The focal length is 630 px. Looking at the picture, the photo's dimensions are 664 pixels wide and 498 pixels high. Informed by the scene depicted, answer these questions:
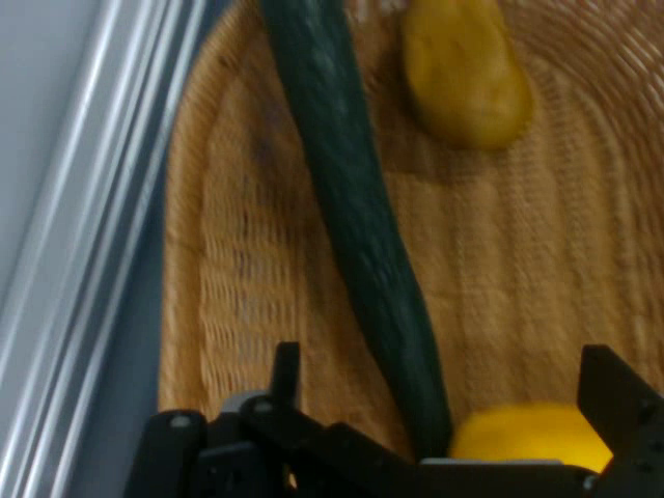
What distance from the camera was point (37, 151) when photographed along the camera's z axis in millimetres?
424

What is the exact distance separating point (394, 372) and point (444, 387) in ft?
0.088

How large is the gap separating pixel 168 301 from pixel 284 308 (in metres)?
0.064

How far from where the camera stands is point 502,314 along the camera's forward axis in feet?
1.036

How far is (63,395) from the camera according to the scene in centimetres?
38.5

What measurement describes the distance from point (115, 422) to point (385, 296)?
8.38 inches

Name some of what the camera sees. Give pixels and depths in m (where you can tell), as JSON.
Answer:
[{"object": "potato", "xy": [465, 73], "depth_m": 0.297}, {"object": "yellow pepper", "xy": [529, 436]}]

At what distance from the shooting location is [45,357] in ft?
1.270

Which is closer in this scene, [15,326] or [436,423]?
[436,423]

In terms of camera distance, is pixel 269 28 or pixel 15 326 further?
pixel 15 326

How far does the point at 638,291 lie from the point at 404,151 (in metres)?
0.136

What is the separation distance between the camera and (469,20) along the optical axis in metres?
0.298

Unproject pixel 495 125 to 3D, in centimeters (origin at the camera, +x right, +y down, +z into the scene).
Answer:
(7.7, -5.9, 30.0)

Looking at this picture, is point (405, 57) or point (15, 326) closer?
point (405, 57)

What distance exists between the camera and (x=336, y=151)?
10.90 inches

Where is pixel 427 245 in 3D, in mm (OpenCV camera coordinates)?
(50, -2, 332)

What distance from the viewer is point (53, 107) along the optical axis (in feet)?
1.422

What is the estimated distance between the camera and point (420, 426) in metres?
0.288
